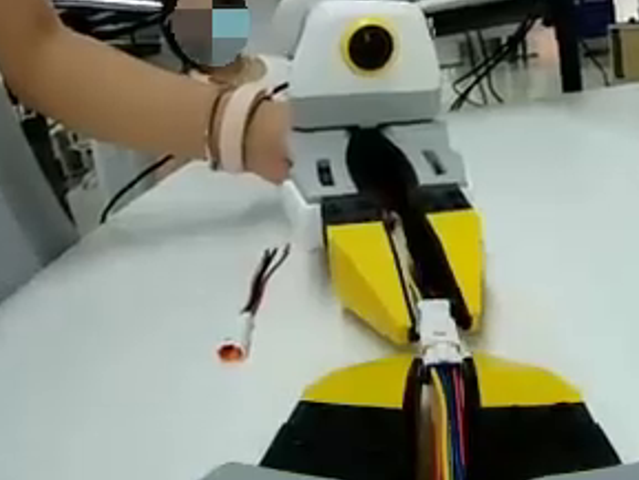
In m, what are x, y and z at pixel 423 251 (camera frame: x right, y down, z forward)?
(0.038, 0.004, 0.168)

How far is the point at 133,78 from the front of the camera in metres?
0.315

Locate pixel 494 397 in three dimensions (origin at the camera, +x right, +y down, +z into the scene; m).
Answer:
(0.034, 0.034, 0.089)

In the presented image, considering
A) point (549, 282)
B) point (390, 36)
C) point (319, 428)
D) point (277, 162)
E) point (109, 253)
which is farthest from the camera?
point (109, 253)

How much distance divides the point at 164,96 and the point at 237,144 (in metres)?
0.075

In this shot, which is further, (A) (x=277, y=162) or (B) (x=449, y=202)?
(A) (x=277, y=162)

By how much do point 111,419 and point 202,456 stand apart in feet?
0.152

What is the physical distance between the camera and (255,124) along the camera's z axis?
0.287m

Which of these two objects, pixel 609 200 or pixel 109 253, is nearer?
pixel 609 200

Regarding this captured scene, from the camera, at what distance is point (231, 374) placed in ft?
0.550

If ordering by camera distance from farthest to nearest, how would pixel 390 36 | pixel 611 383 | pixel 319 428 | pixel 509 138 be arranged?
pixel 509 138
pixel 390 36
pixel 611 383
pixel 319 428

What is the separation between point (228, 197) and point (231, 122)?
0.121 metres

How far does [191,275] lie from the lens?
260 mm

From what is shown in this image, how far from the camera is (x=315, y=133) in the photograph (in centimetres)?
23.3

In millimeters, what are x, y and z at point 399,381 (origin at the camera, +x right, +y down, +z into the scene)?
(17, 34, 105)

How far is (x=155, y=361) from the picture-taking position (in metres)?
0.184

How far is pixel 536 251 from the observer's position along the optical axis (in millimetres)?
193

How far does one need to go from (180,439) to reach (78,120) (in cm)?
28.7

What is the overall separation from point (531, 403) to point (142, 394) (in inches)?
5.47

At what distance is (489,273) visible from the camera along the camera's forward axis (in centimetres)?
18.8

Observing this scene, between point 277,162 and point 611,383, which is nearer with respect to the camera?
point 611,383

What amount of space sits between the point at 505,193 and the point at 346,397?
211mm

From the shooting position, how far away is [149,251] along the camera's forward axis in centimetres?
31.3
